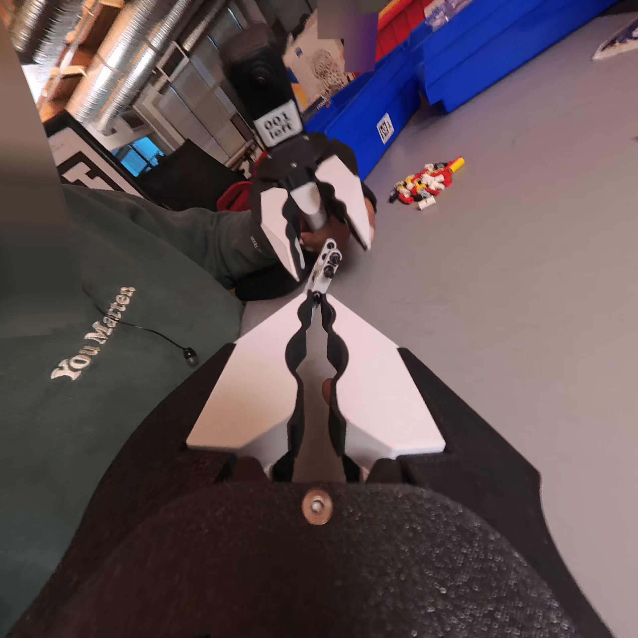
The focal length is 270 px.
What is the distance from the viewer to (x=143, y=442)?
6.4cm

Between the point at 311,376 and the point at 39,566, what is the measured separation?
0.223m

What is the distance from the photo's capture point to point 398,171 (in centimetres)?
40.1

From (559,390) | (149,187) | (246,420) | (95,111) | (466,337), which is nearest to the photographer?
(246,420)

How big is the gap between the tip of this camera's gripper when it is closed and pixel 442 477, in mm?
110

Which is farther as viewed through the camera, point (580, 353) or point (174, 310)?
point (174, 310)

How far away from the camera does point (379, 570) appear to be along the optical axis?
42 mm

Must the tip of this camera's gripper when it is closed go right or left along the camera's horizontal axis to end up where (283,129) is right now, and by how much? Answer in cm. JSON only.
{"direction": "left", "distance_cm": 3.3}

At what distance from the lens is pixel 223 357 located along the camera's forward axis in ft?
0.295

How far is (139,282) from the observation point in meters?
0.312

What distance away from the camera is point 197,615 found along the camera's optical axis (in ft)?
0.125

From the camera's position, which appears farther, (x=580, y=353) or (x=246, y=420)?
(x=580, y=353)

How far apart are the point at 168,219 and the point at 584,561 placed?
506 millimetres

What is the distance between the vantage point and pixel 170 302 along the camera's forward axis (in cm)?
32.3

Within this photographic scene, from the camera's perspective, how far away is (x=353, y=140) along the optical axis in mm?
421

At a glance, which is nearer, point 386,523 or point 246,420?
point 386,523

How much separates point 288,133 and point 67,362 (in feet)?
0.936

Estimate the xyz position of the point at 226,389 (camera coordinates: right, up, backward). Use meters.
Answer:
(-0.027, -0.021, -0.078)

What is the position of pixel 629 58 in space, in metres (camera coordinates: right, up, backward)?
(0.290, 0.243, -0.250)

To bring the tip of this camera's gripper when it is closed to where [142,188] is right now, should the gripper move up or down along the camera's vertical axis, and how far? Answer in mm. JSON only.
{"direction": "up", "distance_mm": 342}

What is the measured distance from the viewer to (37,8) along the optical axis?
8.070 feet

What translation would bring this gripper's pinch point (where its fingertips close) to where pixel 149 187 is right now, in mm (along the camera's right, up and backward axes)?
(-625, 472, -835)

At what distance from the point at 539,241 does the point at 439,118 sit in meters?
0.363

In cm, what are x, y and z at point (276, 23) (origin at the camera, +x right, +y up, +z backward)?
(-71.1, 500.1, -452.9)

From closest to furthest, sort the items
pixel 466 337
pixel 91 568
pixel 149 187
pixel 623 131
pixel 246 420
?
pixel 91 568 → pixel 246 420 → pixel 466 337 → pixel 623 131 → pixel 149 187

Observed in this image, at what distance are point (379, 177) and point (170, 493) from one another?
1.557 ft

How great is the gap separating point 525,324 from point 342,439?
14.7 cm
